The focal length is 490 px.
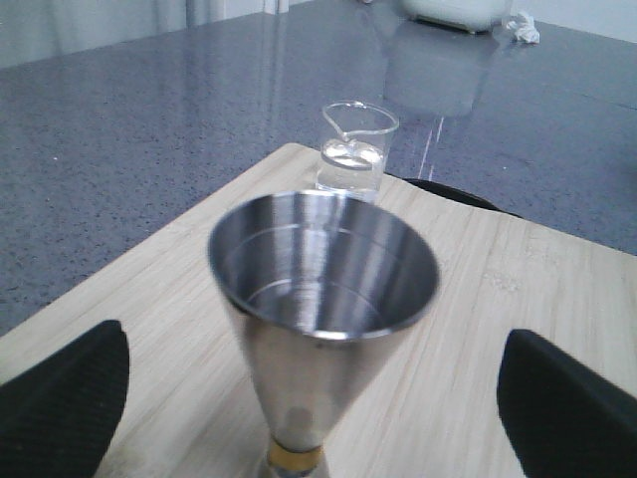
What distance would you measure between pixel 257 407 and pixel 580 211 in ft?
1.128

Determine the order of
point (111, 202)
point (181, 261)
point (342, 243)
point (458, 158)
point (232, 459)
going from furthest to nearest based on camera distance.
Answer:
point (458, 158)
point (111, 202)
point (181, 261)
point (232, 459)
point (342, 243)

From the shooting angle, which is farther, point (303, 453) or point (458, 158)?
point (458, 158)

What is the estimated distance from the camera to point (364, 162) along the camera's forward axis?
0.332 metres

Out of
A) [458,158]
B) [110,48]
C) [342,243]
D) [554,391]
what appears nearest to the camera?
[554,391]

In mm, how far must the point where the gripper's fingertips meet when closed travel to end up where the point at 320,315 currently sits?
17

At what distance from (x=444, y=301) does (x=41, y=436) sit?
220mm

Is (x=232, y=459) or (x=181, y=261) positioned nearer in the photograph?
(x=232, y=459)

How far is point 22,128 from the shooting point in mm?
399

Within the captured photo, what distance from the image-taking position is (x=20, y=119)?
1.351 feet

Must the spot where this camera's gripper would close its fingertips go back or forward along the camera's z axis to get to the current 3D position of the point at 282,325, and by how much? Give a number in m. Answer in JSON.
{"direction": "back", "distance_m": 0.029}

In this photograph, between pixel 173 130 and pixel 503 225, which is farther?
pixel 173 130

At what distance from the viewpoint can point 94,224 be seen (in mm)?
308

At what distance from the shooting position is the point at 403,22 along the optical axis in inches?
38.94

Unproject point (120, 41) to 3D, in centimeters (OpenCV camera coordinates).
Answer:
(-25.1, -22.5, 62.8)

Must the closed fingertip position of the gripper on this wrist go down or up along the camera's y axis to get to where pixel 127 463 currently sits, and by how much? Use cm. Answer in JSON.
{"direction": "down", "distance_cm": 5.0}

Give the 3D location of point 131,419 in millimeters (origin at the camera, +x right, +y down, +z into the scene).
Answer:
(-69, 74, 182)

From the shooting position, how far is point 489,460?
0.190m

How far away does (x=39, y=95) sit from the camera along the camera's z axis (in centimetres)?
45.7

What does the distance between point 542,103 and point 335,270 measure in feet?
2.073

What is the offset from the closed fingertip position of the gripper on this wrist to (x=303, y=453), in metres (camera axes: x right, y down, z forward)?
(-0.004, 0.030, 0.016)

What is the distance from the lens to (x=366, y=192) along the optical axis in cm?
34.5

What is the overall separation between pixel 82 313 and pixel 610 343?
26.5cm

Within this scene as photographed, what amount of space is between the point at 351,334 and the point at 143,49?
0.620 m

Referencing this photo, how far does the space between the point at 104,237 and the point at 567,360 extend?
26.9 cm

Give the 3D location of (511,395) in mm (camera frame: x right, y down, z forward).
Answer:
(43, 40, 112)

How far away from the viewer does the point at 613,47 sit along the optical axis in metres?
1.071
